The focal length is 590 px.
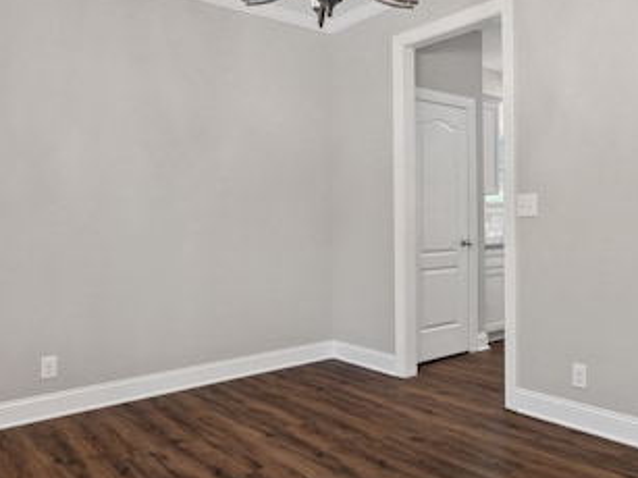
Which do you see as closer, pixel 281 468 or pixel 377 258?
pixel 281 468

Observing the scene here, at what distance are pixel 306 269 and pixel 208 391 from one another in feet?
4.06

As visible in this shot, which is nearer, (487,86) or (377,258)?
(377,258)

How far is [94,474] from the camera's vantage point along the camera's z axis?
9.44ft

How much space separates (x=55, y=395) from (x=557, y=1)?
148 inches

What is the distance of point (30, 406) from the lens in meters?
3.66

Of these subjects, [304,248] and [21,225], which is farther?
[304,248]

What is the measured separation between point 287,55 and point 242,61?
0.43 m

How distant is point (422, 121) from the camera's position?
4.52m

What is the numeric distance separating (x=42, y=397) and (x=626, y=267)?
11.2ft

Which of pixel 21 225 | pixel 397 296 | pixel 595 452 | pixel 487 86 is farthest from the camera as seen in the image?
pixel 487 86

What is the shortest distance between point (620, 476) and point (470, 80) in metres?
3.43

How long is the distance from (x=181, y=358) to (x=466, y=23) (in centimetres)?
299

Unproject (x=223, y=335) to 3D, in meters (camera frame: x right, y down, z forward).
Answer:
(-0.68, 0.71, 4.42)

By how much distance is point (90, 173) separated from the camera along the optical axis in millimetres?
3842

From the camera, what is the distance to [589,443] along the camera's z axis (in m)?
2.91

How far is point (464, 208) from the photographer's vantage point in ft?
15.9

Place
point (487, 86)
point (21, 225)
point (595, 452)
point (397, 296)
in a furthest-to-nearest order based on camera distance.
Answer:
point (487, 86) > point (397, 296) > point (21, 225) > point (595, 452)

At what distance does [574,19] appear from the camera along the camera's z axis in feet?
10.0

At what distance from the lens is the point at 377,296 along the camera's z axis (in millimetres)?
4534

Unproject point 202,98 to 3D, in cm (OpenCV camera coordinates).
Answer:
(-81, -100, 428)

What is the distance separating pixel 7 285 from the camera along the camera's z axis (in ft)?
11.8

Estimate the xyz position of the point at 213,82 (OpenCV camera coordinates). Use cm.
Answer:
(-74, -114, 433)
